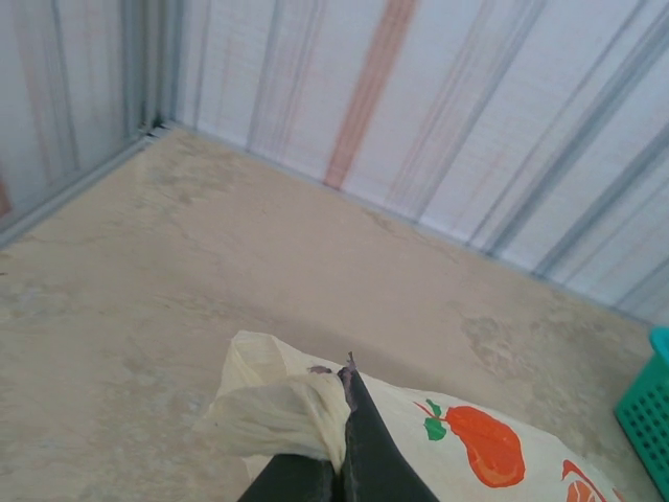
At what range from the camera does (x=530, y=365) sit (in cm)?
46.1

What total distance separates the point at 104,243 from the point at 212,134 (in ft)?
0.927

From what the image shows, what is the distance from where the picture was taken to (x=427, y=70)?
0.497m

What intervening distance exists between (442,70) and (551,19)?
0.398ft

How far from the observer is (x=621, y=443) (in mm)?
420

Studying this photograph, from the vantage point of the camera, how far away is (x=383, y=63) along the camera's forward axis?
504mm

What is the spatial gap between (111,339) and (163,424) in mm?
86

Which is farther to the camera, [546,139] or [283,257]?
[546,139]

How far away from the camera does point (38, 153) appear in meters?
0.455

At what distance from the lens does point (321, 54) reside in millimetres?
517

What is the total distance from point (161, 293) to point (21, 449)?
0.153 metres

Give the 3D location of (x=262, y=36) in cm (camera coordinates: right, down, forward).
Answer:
(-8.7, -27.3, 52.0)

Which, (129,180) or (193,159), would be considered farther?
(193,159)

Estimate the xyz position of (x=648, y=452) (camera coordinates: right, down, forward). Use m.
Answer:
(0.313, 0.200, 0.397)

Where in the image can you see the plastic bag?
(284, 407)

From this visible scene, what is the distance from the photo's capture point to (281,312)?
1.337ft

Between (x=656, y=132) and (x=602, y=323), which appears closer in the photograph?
(x=656, y=132)

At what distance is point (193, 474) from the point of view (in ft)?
0.932
